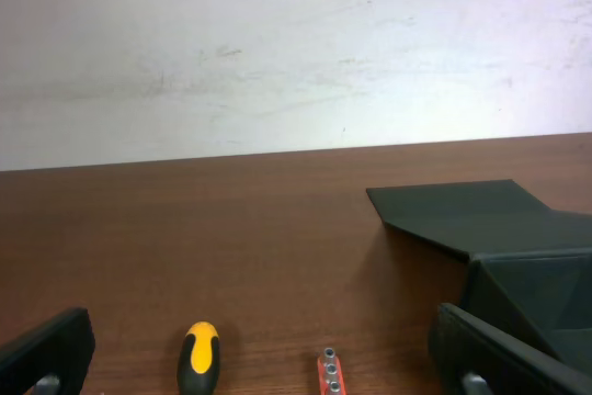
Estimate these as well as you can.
Query: As viewed from the wrist camera, by how much is the screwdriver located at 200,357 above or below the gripper's line?
1: up 5 inches
2: down 5 inches
Result: 2
Query: With 3 inches more along my pointing direction, would I still be short of the screwdriver located at 200,357?
1: No
2: Yes
Result: 2
